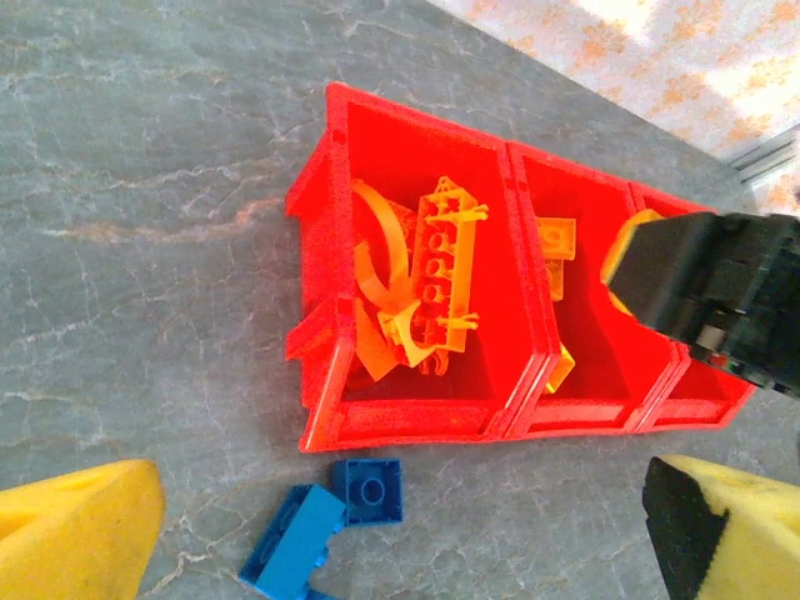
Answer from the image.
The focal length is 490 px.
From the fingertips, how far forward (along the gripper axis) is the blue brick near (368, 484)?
12cm
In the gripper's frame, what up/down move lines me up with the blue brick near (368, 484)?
Down by 13cm
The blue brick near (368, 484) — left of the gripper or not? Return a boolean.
True
